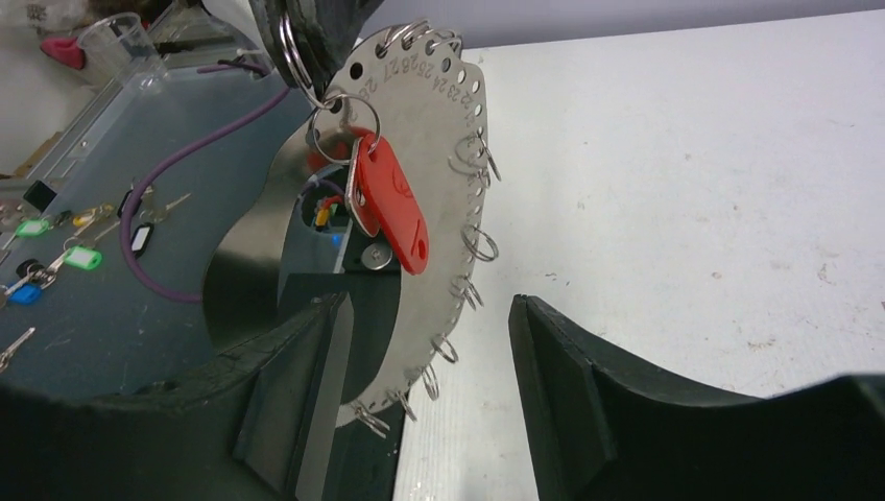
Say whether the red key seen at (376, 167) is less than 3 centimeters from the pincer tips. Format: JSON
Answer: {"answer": false}
